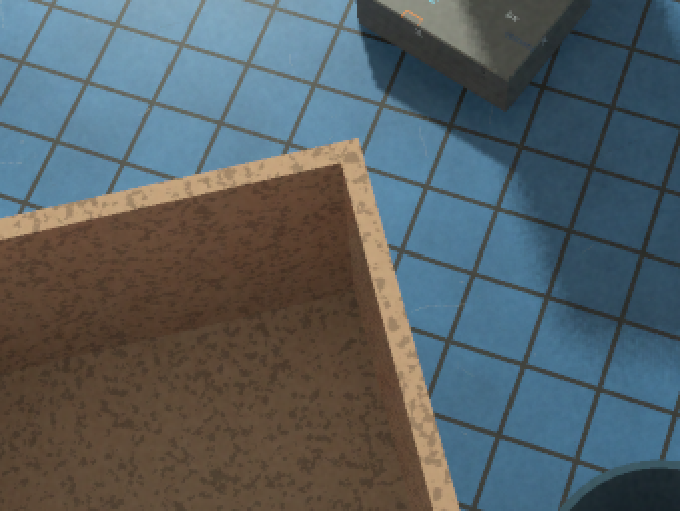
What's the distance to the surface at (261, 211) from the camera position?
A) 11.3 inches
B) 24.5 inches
B) 24.5 inches
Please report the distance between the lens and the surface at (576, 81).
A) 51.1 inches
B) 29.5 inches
B) 29.5 inches
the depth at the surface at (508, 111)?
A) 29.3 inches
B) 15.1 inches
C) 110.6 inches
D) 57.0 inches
A) 29.3 inches
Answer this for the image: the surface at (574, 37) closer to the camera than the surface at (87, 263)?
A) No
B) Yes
A) No
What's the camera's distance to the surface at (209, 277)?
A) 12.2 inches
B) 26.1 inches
B) 26.1 inches
